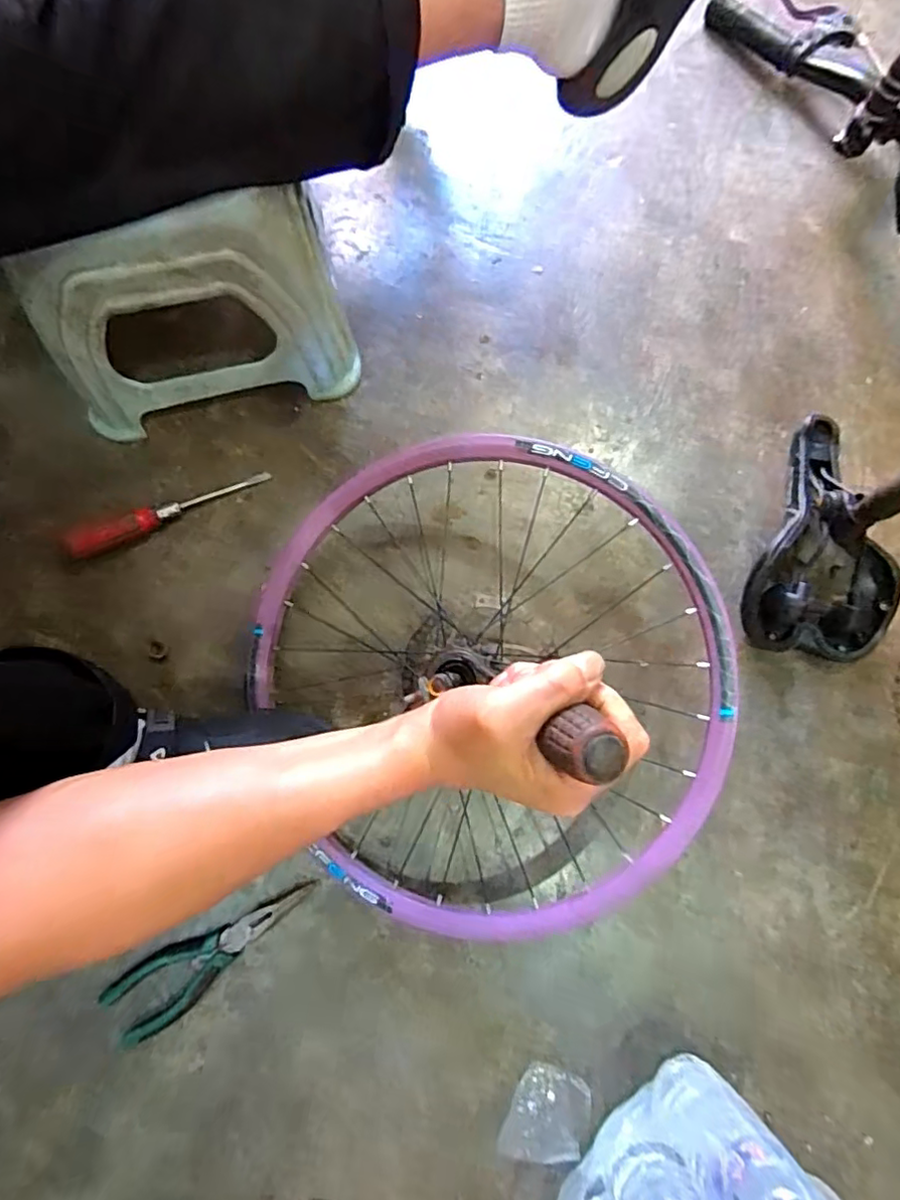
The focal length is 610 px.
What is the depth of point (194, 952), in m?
0.53
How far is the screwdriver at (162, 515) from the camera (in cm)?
61.3
